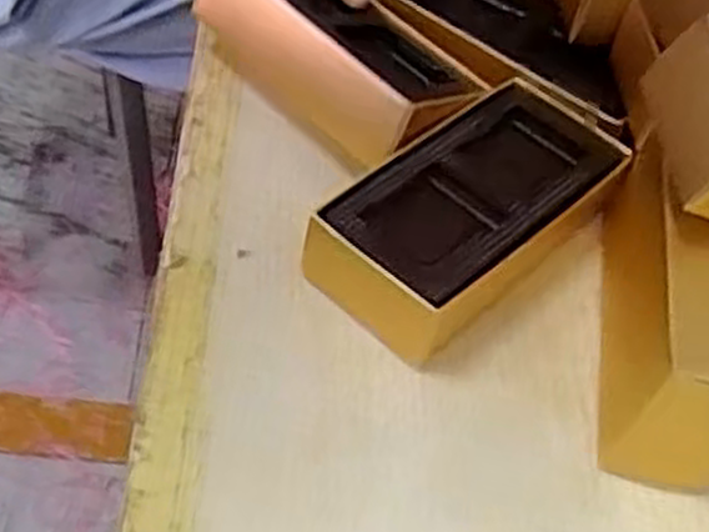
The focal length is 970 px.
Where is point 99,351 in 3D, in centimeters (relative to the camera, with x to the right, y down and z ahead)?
(-30.1, 10.1, 112.5)

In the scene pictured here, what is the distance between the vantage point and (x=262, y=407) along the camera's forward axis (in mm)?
306

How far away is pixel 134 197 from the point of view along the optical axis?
1302mm

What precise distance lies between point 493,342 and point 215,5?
177mm

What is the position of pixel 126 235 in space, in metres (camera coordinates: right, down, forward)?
(-0.301, -0.040, 1.261)

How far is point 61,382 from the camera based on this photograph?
1.116 meters

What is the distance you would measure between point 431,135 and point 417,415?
10.0 centimetres

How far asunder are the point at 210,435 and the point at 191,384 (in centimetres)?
2.1

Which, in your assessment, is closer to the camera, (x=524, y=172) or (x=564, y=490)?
(x=564, y=490)

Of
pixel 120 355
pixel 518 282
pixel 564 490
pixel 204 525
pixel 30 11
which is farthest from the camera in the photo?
pixel 120 355

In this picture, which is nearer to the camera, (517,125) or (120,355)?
(517,125)

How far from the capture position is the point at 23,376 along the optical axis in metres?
1.118

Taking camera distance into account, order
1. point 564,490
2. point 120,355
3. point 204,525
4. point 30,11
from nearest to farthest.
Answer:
point 204,525, point 564,490, point 30,11, point 120,355

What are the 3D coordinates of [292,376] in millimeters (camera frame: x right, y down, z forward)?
(-20, 36, 316)

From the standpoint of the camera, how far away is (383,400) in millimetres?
316

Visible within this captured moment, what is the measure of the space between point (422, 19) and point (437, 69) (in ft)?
0.084

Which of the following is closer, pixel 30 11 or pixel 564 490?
pixel 564 490

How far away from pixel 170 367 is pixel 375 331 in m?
0.070

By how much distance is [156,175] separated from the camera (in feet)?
4.422

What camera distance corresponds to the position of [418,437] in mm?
310

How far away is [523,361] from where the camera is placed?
13.18 inches

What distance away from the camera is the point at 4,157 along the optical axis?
1.330 m
